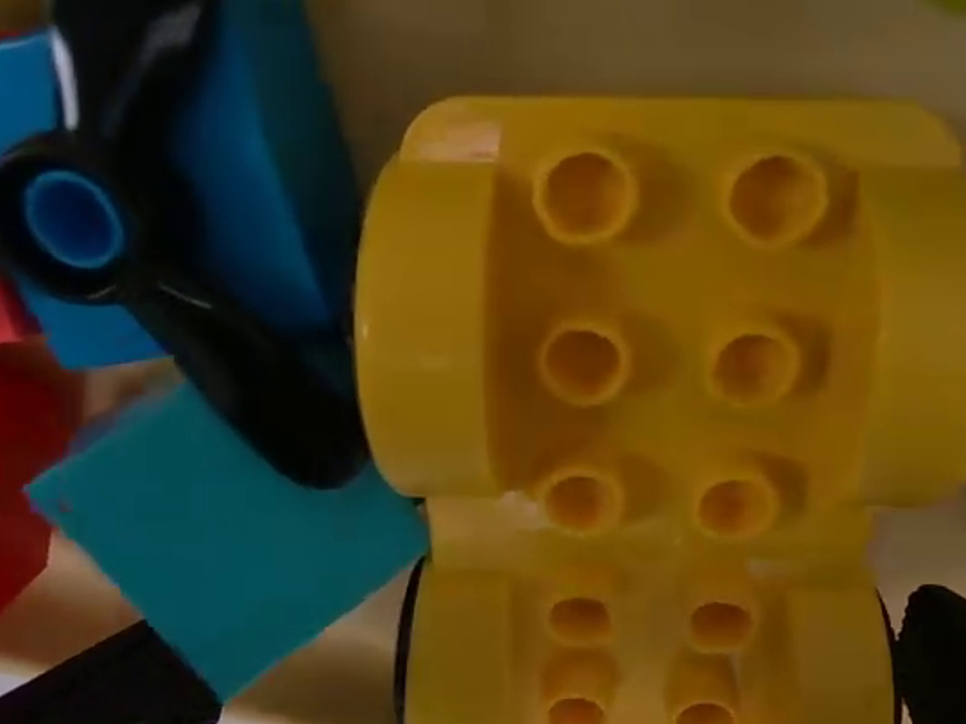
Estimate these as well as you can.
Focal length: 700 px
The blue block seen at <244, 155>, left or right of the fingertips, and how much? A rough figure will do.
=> About 3 cm to the left.
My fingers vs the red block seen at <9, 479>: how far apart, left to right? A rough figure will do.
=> Looks like 8 cm to the left.
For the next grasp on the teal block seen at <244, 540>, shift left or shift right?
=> Pretty sure it's left.
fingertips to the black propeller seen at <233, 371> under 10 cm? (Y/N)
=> Y.
